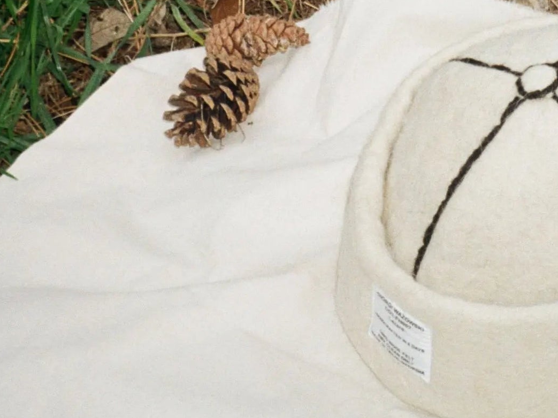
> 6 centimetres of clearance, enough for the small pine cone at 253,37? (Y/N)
Y
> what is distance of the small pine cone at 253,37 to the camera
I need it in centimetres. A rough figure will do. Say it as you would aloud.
one hundred eight centimetres
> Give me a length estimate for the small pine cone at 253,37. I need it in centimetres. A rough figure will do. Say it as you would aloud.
seven centimetres
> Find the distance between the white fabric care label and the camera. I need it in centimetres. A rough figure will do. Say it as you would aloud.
eighty-seven centimetres
